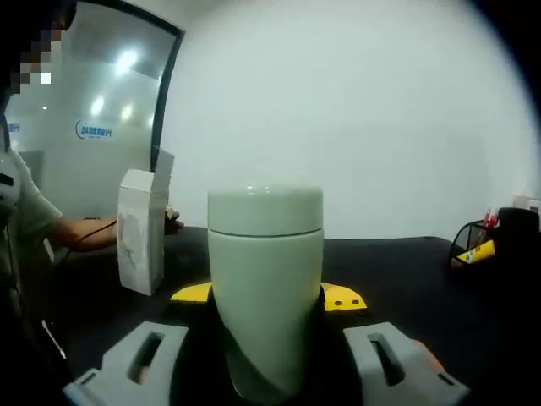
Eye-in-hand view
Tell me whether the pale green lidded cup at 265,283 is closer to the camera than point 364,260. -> yes
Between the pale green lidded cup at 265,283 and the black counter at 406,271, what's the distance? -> Around 35.6 centimeters.
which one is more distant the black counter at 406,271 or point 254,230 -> The black counter at 406,271 is more distant.
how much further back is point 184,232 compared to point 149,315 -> My estimate is 55.6 centimeters.
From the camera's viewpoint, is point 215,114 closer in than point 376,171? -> no
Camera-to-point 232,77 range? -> The depth is 68.8 centimeters.
